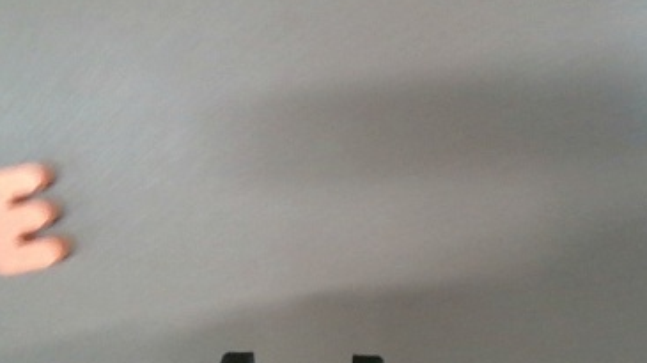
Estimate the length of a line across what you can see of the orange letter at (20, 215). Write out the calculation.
Actual size ≈ 3.2 cm
Edges: (10, 168), (33, 269)
Apparent size = √((33 − 10)² + (269 − 168)²) = 104 px
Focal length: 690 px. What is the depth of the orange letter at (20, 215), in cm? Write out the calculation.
Distance = focal length × actual size ÷ apparent size = 690 × 3.2 ÷ 104 = 21.2 cm
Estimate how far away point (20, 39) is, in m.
0.212
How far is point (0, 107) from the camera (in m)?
0.213
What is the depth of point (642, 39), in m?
0.217
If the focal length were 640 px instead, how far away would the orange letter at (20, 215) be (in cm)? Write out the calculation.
Distance = focal length × actual size ÷ apparent size = 640 × 3.2 ÷ 104 = 19.7 cm
